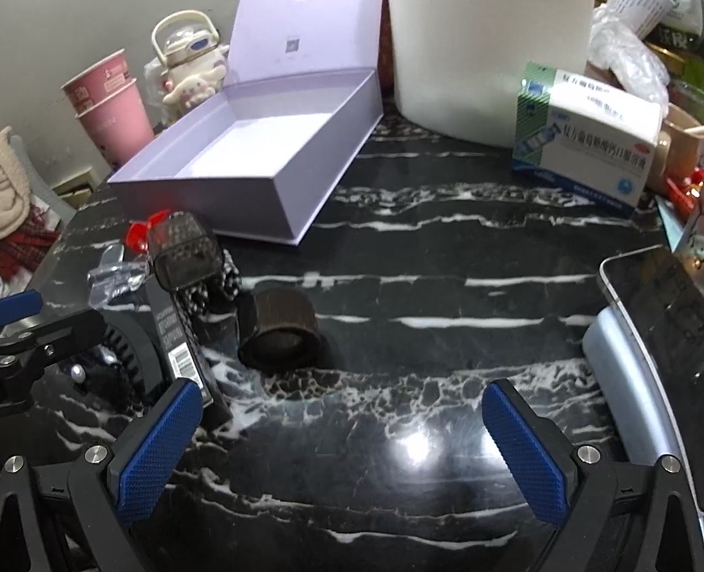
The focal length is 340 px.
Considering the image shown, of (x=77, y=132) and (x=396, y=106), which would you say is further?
(x=77, y=132)

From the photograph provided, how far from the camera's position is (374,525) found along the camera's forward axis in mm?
123

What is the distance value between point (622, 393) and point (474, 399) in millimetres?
77

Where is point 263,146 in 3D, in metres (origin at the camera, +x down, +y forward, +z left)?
(-0.159, 0.354, 0.100)

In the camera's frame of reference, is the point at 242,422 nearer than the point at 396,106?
Yes

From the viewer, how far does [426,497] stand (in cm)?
12.7

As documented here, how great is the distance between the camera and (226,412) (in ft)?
0.52

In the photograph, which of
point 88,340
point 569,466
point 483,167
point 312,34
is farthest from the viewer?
point 312,34

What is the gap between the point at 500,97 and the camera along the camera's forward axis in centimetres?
24.8

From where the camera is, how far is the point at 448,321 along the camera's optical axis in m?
0.18

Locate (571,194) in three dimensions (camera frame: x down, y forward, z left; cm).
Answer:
(-7.5, 23.3, -18.2)

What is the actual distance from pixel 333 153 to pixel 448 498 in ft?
0.83

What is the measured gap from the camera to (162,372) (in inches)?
6.77

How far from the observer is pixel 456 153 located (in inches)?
11.35

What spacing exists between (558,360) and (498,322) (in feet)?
0.14

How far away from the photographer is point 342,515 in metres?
0.13

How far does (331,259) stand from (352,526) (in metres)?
0.16

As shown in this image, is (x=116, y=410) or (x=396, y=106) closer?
(x=116, y=410)

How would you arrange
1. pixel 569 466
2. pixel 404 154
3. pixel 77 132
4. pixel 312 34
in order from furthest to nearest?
pixel 77 132
pixel 312 34
pixel 404 154
pixel 569 466

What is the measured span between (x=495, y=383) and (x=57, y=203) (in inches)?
46.00

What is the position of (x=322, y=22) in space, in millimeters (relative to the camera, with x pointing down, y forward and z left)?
(-320, 322, 34)

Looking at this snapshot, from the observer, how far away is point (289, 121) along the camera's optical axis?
386 mm

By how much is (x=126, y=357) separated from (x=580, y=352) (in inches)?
10.63
